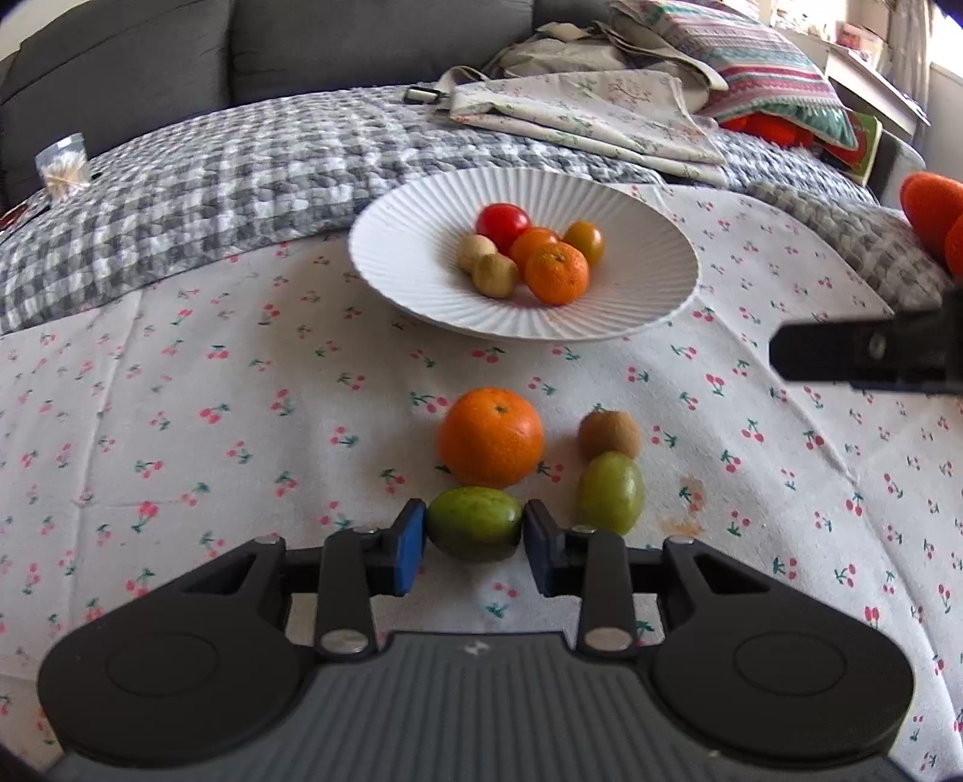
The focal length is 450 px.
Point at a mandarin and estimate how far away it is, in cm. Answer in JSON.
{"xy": [557, 272], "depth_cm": 24.2}
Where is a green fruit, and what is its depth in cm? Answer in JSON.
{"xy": [474, 522], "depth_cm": 13.8}
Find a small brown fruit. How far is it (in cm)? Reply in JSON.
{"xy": [610, 434], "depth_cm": 18.7}
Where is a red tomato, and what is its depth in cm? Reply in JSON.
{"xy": [503, 221], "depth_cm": 28.1}
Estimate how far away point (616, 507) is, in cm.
16.3
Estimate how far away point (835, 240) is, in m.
0.320
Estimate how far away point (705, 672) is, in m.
0.049
